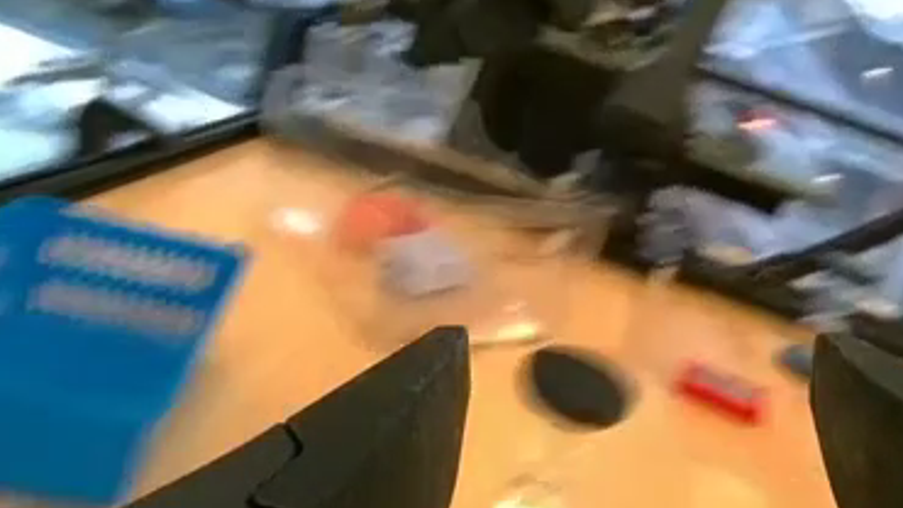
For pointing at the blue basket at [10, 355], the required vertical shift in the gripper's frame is down.
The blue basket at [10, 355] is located 0.367 m from the end effector's fingertips.
